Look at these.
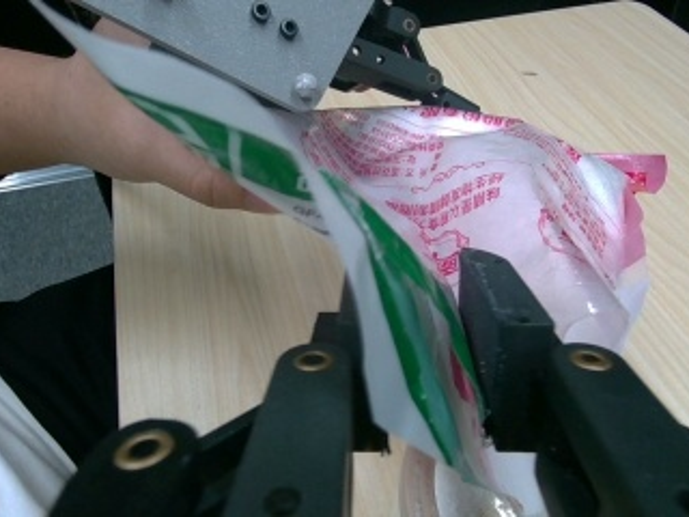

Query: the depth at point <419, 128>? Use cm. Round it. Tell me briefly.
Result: The camera is 15 centimeters from point <419, 128>.
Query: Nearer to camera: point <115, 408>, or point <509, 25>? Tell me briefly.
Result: Point <115, 408> sits closer.
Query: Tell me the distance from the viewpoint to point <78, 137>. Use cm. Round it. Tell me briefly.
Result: 22 centimeters, roughly.
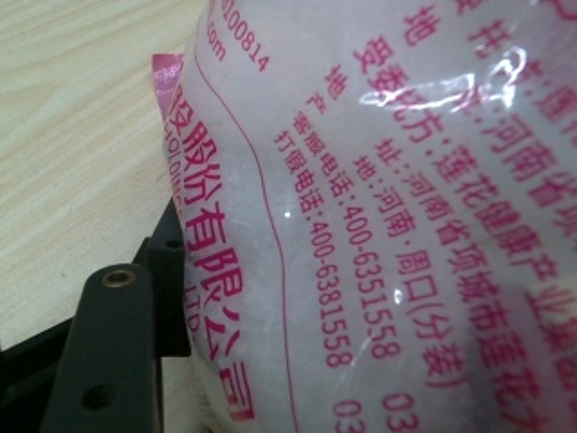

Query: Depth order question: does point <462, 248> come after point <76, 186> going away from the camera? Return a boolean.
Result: False
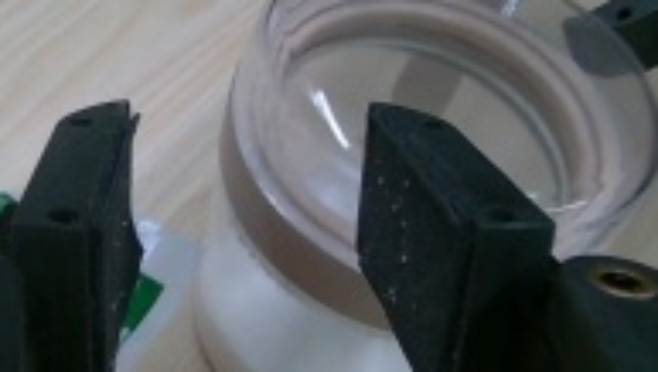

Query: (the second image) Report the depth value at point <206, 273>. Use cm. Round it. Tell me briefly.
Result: Roughly 8 centimeters from the viewpoint.
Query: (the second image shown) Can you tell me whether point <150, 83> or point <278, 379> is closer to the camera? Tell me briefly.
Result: Pretty sure it's point <278, 379>.
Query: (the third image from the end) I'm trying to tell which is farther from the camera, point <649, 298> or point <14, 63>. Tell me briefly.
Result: Point <649, 298> is deeper.
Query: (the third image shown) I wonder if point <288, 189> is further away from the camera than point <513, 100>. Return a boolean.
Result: False
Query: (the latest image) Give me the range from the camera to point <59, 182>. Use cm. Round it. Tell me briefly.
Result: Around 8 centimeters.
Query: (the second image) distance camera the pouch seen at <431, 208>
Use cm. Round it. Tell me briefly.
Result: It's 6 centimeters away.
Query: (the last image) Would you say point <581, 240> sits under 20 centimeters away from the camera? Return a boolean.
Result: True
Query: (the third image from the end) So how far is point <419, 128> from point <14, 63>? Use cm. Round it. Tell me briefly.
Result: That's roughly 20 centimeters.
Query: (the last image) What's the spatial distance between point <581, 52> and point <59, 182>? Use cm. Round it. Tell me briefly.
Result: It's about 12 centimeters.
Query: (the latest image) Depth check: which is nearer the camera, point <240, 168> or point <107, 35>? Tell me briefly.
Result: Point <240, 168>, it seems.
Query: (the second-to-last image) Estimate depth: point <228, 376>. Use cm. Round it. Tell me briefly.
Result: 7 centimeters or so.
